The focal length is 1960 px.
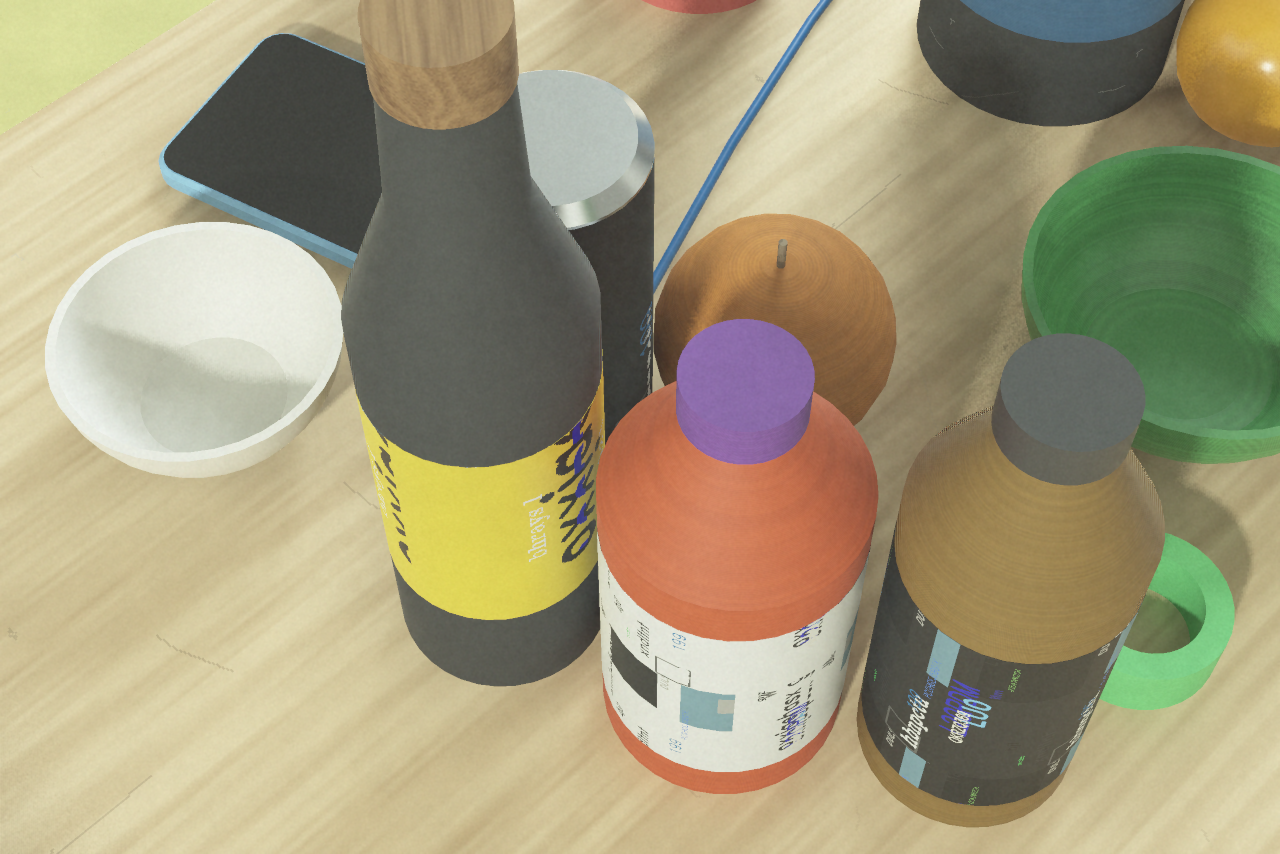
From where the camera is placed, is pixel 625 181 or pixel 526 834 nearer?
pixel 625 181

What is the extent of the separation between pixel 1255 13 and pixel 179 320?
1.156 feet

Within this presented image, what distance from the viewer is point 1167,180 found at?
610 millimetres

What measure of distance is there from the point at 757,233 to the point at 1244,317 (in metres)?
0.17

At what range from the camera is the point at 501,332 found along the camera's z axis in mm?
425

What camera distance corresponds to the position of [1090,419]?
0.40 meters

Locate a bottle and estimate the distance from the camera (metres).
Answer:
(731, 563), 0.441 metres

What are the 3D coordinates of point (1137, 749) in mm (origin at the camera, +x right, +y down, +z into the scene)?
(137, 89, 540)

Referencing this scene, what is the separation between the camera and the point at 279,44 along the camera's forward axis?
0.68 meters

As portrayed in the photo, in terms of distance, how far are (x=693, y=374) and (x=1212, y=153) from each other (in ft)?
0.83

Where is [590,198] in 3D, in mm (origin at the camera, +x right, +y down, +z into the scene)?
(-12, -55, 475)

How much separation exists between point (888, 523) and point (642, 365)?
0.09m

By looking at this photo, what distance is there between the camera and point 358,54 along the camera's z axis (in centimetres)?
68.6

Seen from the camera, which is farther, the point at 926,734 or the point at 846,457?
the point at 926,734

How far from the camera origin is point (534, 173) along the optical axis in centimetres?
48.0

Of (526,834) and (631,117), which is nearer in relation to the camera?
(631,117)

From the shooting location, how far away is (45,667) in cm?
55.4

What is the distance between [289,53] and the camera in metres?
0.68
